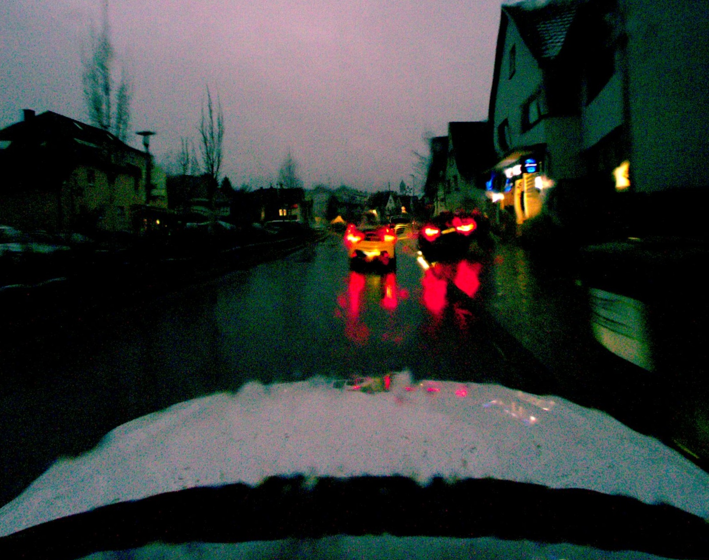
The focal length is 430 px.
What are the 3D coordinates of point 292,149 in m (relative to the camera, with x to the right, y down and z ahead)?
(-4.46, -9.29, 29.88)

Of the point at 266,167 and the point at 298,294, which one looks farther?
the point at 266,167

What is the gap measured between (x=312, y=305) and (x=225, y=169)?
10.9 m

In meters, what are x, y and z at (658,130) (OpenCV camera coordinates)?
(6.68, -3.22, 8.86)

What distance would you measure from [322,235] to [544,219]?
30.9 m

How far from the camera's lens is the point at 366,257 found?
14650 millimetres

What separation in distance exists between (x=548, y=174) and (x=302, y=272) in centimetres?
899

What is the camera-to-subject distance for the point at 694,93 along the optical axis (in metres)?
8.59

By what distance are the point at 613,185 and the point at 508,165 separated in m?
5.77

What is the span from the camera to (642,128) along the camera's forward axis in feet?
29.2

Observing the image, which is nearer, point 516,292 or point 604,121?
point 516,292

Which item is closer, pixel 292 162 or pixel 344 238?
pixel 344 238

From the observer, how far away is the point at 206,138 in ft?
52.9

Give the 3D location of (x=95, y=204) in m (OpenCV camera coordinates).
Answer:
(-20.15, -5.82, 33.01)

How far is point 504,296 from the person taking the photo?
819 cm

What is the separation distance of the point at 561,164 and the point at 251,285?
1100cm

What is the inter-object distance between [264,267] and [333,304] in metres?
7.44

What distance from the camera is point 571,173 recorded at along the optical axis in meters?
14.0

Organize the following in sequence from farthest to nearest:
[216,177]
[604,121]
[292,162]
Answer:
[292,162] > [216,177] > [604,121]

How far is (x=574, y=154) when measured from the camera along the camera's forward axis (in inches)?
547

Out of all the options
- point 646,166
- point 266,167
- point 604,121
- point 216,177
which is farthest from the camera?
point 266,167

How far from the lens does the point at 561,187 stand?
13940mm

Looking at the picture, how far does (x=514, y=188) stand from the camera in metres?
18.8
